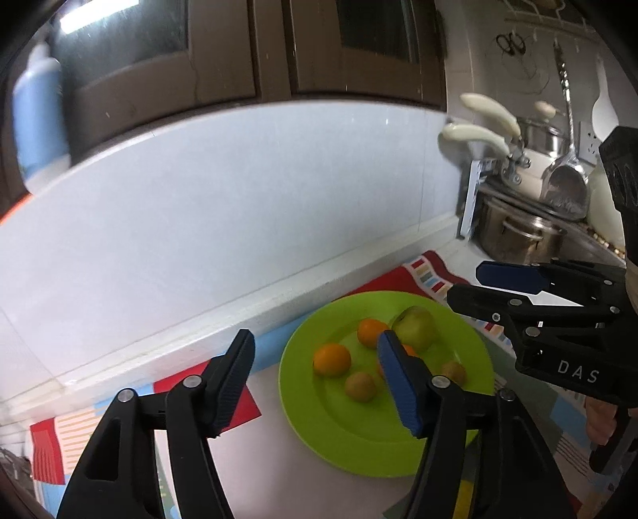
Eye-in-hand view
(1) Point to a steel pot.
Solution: (514,239)
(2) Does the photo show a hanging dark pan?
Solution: no
